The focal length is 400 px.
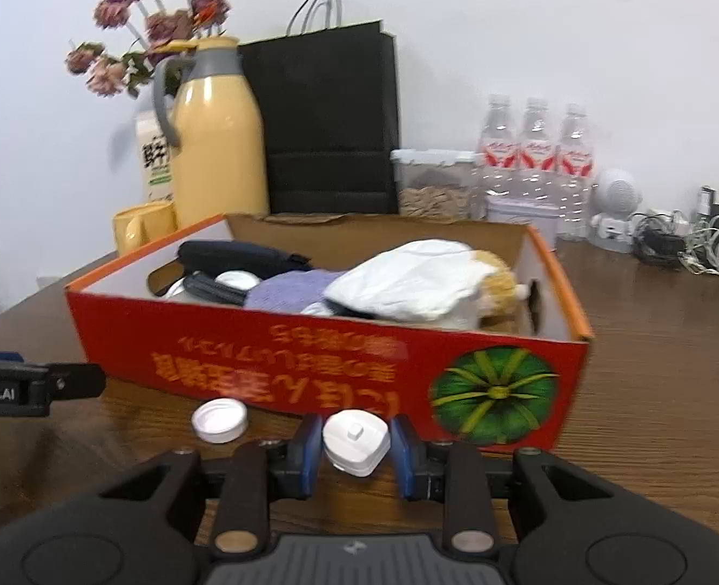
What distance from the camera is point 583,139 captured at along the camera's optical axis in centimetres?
53.5

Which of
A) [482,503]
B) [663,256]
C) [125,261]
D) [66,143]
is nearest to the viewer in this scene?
[482,503]

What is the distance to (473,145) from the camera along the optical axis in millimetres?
626

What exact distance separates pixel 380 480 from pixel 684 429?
0.655ft

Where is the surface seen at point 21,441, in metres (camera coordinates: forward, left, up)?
(0.184, 0.228, -0.093)

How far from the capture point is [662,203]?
1.821 feet

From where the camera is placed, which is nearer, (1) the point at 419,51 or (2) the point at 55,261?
(1) the point at 419,51

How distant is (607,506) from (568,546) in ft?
0.050

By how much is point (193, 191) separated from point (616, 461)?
540 mm

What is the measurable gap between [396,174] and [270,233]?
0.733 ft

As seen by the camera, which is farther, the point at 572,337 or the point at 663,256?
the point at 663,256

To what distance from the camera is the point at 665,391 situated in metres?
0.221

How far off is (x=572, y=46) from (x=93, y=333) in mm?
746

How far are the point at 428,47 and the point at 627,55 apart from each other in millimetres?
349

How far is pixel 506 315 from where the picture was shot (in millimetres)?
316

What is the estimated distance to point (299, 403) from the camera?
207 mm

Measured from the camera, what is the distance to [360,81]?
1.727 feet

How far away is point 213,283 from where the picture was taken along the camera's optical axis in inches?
10.79

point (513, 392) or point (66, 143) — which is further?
point (66, 143)

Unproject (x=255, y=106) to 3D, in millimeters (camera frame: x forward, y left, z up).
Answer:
(512, 145, 264)

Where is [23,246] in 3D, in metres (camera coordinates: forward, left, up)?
(1.042, 1.177, 0.195)

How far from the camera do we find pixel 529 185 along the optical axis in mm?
575

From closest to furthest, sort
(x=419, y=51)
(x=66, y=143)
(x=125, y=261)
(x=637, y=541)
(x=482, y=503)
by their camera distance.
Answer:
(x=637, y=541) < (x=482, y=503) < (x=125, y=261) < (x=419, y=51) < (x=66, y=143)
